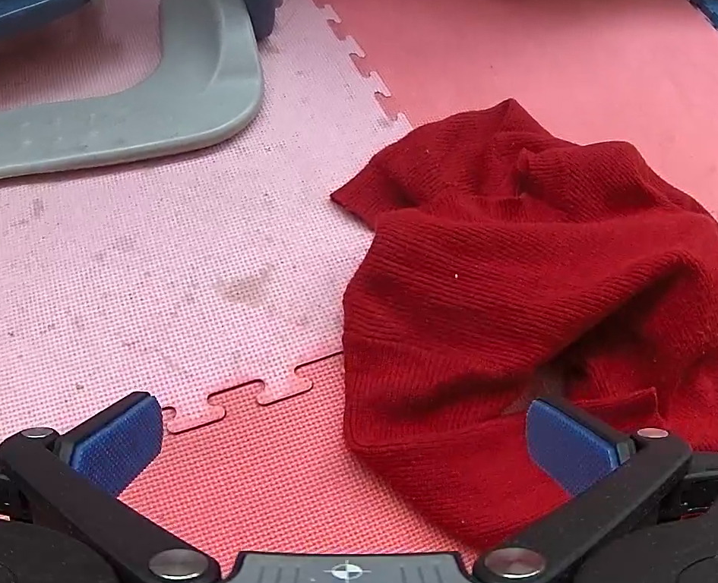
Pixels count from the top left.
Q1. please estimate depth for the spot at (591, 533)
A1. 67 mm

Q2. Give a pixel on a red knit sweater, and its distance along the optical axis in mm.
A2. (547, 285), 470 mm

